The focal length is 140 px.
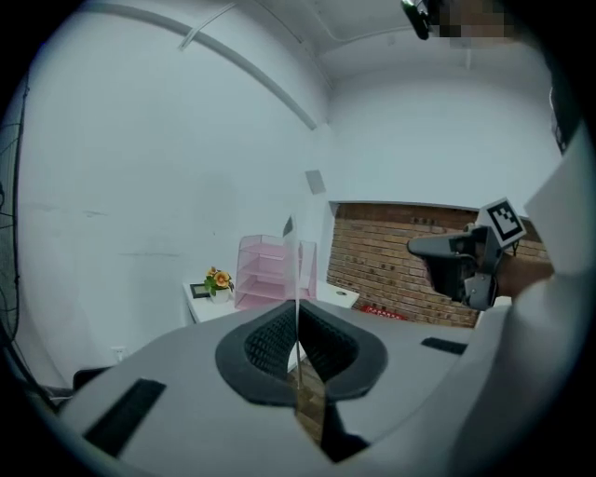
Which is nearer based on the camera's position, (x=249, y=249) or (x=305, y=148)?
(x=249, y=249)

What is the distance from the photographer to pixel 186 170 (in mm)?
509

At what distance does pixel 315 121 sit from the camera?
1.101 metres

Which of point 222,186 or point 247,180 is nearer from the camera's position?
point 222,186

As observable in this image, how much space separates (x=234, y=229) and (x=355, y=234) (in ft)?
3.237

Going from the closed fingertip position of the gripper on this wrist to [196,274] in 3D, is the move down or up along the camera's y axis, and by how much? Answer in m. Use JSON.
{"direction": "down", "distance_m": 0.141}

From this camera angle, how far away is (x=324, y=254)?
4.151ft

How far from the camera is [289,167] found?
39.74 inches

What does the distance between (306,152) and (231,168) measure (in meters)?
0.753

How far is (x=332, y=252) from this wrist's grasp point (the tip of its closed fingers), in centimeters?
125.1

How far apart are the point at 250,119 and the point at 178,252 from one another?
33.64 inches

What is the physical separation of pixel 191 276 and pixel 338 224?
3.953 feet

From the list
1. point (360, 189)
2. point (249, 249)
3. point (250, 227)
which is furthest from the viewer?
point (360, 189)

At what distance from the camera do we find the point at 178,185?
1.622 ft

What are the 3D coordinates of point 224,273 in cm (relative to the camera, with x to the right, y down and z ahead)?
(-26.9, 14.3, 48.4)

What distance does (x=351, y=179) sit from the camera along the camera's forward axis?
108.9cm

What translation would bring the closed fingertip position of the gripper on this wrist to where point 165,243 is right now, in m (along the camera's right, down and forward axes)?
(-0.582, -0.018, 0.372)

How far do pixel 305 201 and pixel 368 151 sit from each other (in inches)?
27.54

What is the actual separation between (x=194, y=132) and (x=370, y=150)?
1242 mm

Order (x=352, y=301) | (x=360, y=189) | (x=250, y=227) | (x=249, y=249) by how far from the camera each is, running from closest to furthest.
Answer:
(x=249, y=249) < (x=352, y=301) < (x=250, y=227) < (x=360, y=189)

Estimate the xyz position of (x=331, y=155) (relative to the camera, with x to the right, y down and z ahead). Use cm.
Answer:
(33.2, -75.5, 119.1)

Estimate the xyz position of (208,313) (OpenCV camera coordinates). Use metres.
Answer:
(-0.310, 0.274, 0.408)

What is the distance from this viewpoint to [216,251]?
2.216 feet

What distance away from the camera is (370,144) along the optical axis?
0.999 metres

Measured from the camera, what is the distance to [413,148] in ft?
2.608

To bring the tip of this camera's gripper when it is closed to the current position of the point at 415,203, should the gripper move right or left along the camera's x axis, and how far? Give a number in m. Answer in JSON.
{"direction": "right", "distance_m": 0.860}
